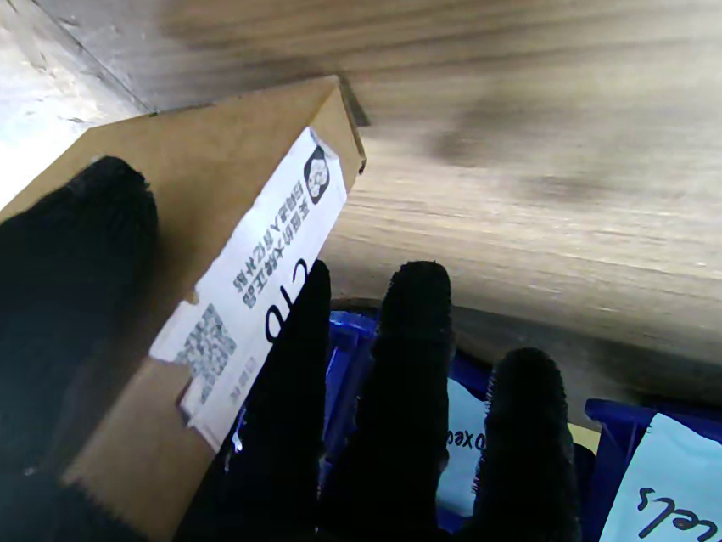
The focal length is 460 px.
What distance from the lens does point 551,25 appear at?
9.7cm

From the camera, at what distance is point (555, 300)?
0.711ft

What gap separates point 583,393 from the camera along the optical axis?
0.340m

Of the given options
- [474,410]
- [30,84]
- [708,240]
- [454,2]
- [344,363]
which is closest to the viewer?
[454,2]

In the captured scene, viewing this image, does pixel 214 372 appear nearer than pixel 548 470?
Yes

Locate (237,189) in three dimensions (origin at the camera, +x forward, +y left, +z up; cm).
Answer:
(9.4, 2.6, 1.7)

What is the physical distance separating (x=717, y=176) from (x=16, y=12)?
0.689ft

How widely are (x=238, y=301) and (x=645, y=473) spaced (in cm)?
26.6

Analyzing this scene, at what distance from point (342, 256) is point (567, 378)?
17.0cm

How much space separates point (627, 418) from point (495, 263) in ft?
0.476

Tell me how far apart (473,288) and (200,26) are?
0.167 m

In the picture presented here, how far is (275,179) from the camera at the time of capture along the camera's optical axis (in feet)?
0.311

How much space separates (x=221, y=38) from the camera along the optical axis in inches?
4.95

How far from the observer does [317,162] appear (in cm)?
10.9

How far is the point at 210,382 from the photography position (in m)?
0.079

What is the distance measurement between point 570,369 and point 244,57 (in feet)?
0.861

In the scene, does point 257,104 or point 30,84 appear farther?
point 30,84

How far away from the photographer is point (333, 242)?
9.58 inches

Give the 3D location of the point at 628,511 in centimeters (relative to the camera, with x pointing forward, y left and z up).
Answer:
(26.5, -13.5, -12.4)

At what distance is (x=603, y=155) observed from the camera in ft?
0.415

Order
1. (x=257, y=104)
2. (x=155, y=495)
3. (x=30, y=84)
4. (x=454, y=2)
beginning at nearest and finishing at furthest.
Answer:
(x=155, y=495)
(x=454, y=2)
(x=257, y=104)
(x=30, y=84)

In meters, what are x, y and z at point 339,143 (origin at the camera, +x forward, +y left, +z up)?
(0.118, 0.006, 0.032)

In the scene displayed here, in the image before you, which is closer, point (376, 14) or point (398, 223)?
point (376, 14)
